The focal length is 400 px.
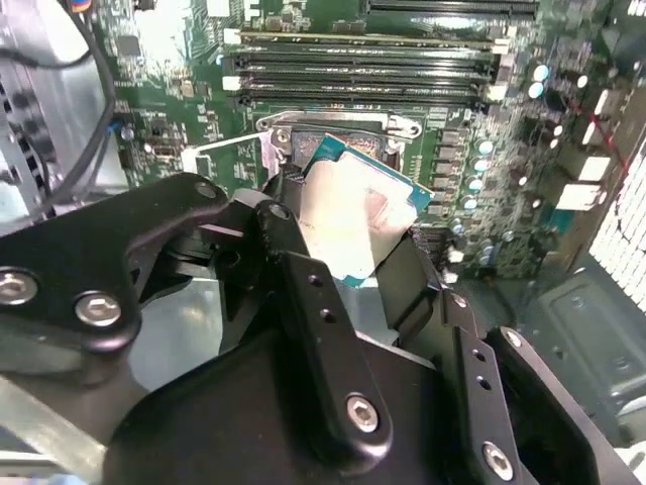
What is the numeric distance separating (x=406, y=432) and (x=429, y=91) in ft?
0.69

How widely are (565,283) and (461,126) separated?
0.12 metres

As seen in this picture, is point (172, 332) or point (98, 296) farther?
point (172, 332)

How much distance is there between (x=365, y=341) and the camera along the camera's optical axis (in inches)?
3.45

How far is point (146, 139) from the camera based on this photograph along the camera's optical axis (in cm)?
25.5

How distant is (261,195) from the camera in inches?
4.93

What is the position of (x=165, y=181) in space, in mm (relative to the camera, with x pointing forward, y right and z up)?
(97, -38, 14)

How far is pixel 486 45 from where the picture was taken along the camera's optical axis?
0.20 metres

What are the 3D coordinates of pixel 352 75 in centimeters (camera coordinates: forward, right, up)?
(23.1, 1.8, 9.5)

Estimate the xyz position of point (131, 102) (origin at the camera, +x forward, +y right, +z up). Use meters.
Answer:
(0.243, -0.116, 0.084)

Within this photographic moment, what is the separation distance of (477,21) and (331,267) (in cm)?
16.2

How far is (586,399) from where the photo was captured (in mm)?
213

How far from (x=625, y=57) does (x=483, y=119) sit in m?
0.08

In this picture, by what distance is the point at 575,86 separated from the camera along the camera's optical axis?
231mm

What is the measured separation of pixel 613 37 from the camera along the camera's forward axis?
21.8 cm

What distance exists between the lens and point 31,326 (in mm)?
53

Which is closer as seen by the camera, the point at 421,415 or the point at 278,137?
the point at 421,415

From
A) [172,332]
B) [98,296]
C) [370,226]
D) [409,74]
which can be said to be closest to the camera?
[98,296]

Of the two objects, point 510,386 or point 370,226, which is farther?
point 370,226

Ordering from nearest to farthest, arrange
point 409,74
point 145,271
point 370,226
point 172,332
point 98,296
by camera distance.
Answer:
point 98,296, point 145,271, point 370,226, point 409,74, point 172,332

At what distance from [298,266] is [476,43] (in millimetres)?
176

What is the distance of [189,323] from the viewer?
10.85 inches

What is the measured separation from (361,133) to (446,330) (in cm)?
17.3
